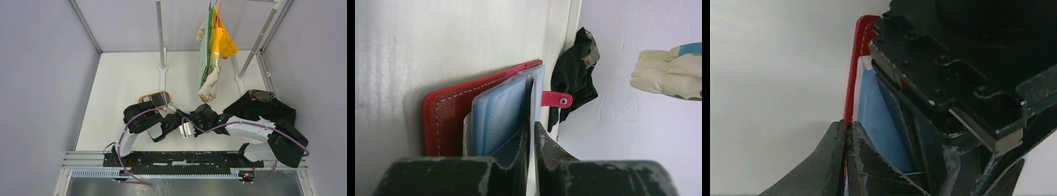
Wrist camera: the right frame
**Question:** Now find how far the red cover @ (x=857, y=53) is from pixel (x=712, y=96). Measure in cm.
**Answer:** 6.4 cm

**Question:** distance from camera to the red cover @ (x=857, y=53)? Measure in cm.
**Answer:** 17.1 cm

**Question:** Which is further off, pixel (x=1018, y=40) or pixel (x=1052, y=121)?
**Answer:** pixel (x=1052, y=121)

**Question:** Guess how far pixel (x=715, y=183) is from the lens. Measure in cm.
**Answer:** 15.9 cm

